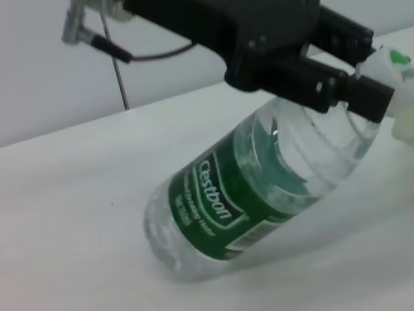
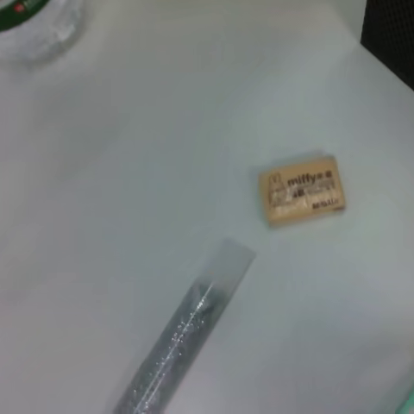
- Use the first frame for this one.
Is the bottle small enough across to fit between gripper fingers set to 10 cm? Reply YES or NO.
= YES
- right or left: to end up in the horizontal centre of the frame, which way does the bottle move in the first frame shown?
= left
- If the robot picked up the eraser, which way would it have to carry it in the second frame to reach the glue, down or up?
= down
